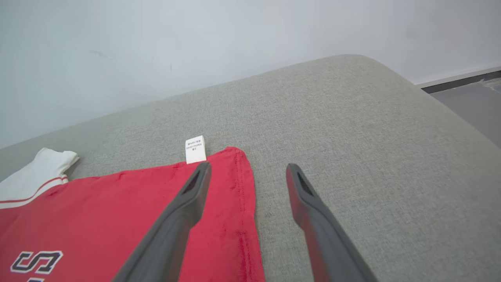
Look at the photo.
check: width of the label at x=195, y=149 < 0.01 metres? Nope
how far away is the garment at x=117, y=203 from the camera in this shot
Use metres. The camera is 0.222 metres from the garment at x=117, y=203.
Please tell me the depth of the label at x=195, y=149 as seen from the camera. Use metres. Looks like 0.240 metres.
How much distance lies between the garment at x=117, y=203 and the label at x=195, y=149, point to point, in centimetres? It's about 10.9 centimetres.
